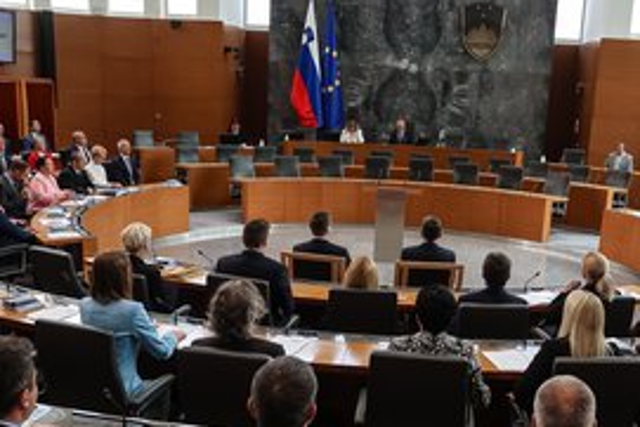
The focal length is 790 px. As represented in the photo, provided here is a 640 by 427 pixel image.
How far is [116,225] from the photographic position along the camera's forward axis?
10.4 meters

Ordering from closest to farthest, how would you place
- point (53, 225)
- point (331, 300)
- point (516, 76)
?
1. point (331, 300)
2. point (53, 225)
3. point (516, 76)

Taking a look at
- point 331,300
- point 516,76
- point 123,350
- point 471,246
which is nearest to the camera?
point 123,350

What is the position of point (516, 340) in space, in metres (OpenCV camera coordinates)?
(1.24, 0.81, 4.88)

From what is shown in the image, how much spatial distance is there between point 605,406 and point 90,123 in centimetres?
1588

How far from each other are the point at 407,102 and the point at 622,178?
229 inches

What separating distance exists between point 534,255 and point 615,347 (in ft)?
24.9

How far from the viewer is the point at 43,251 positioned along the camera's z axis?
5.95 meters

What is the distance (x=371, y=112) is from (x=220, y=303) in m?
15.1

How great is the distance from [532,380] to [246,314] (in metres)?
1.45

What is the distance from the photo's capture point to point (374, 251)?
10.9 meters

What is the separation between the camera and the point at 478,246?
12092mm

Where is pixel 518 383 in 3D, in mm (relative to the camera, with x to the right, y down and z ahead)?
(1036, 887, 3996)

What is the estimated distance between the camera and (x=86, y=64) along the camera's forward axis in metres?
17.7

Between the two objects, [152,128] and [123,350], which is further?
[152,128]

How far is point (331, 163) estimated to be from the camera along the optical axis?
46.0 ft

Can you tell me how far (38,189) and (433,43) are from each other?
10602 mm

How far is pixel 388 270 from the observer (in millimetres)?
10183

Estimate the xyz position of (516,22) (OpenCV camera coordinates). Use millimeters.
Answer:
(4321, -4117, 17717)

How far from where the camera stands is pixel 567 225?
14.2 metres

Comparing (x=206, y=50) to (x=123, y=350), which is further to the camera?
(x=206, y=50)

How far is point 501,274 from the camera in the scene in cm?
502

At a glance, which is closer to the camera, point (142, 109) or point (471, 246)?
point (471, 246)
